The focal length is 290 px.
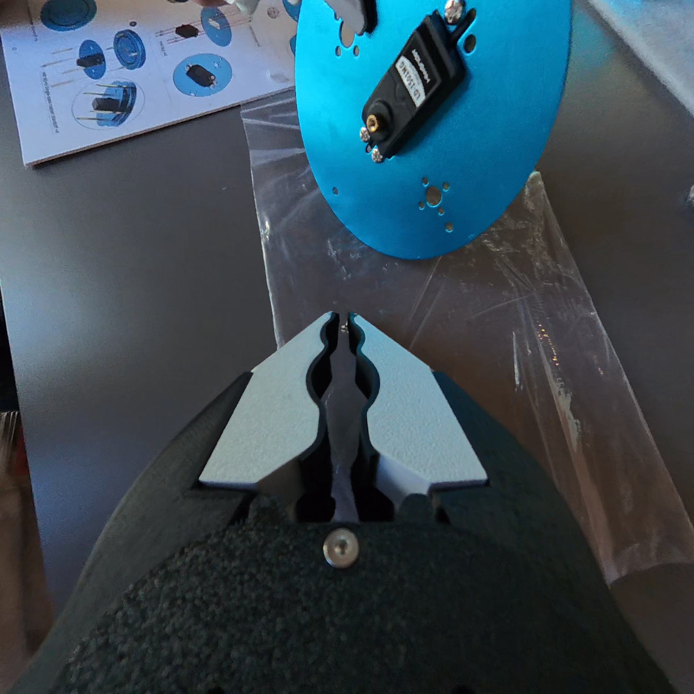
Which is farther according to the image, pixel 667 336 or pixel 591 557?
pixel 667 336

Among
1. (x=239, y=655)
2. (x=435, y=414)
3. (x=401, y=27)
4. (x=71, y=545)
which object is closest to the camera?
(x=239, y=655)

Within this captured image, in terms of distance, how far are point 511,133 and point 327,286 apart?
0.332ft

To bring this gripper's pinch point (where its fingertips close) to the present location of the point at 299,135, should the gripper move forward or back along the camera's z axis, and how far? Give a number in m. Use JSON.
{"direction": "forward", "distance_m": 0.037}

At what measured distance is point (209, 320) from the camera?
15.9 cm

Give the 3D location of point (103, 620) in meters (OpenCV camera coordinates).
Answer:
(-0.035, 0.040, 0.042)

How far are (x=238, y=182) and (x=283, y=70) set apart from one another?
0.10 m

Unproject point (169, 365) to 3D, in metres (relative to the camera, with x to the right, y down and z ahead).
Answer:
(-0.093, 0.010, 0.153)

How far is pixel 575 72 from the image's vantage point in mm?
204

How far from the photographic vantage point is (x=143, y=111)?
19.2cm

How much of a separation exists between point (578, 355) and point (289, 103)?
23.6 cm

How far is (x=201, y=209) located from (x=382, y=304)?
0.406 feet

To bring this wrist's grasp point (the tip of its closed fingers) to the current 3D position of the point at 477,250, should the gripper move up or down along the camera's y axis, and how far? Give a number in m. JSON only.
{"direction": "up", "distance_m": 0.041}

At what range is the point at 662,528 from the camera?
0.441 feet

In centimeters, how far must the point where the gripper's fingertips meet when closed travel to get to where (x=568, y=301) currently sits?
12.5

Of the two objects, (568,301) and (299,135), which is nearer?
(568,301)

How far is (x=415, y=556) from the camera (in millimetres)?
49

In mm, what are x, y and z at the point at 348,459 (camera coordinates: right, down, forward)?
(1, 55, 142)

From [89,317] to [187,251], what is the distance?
63 mm

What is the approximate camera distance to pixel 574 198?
0.586 ft

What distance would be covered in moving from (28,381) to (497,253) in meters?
0.26

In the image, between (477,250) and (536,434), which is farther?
(477,250)

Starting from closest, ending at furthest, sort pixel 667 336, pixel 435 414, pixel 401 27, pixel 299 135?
pixel 435 414 → pixel 401 27 → pixel 667 336 → pixel 299 135

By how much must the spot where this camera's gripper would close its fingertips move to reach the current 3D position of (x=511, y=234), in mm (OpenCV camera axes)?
(99, -52, 21)

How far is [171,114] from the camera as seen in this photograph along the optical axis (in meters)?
0.19

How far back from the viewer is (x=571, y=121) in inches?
7.60

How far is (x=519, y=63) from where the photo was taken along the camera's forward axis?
3.44 inches
